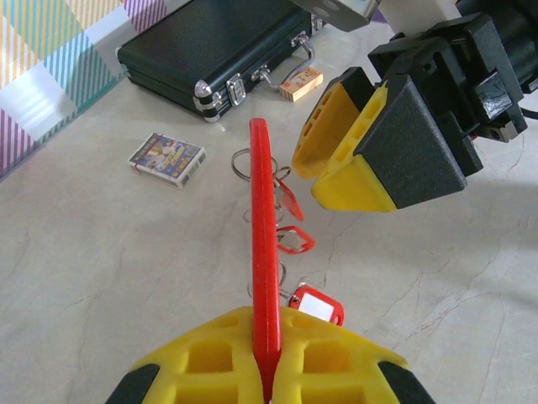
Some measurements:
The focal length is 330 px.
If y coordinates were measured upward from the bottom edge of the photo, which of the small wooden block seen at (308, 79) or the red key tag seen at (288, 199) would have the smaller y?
The red key tag
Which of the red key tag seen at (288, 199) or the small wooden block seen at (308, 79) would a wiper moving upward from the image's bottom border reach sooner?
The red key tag
